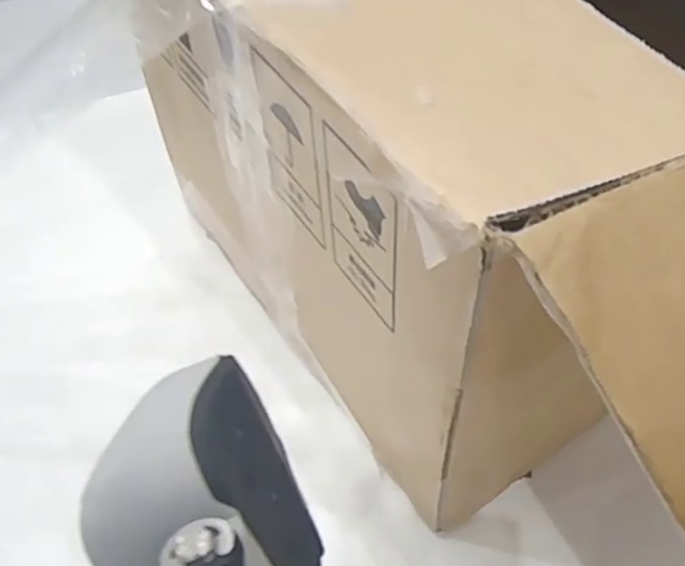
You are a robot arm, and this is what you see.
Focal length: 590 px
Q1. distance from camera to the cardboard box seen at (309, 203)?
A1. 7.9in from the camera.

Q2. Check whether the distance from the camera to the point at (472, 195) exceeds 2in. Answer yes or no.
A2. Yes.

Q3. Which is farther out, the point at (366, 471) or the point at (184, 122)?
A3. I'd go with the point at (184, 122).

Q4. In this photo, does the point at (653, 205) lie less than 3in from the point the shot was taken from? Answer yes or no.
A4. No.

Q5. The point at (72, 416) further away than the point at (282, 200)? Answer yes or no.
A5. Yes.

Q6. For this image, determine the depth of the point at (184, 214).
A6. That's 14.5in.

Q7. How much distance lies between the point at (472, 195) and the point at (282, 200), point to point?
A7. They're about 4.0in apart.

